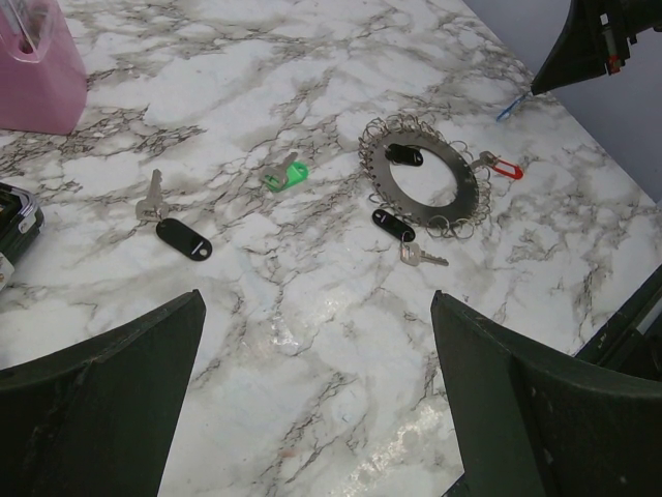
Copying the photo's arrangement of the black-capped key at (173, 232) and the green tag at (297, 171) onto a shelf, which side would the green tag at (297, 171) occupy, left or right?
Answer:
right
Suppose I rotate this shot 90° counterclockwise to make it portrait. Will the black-capped key at (173, 232) sit lower or higher in the frame than the green tag at (297, 171)?
Answer:
lower
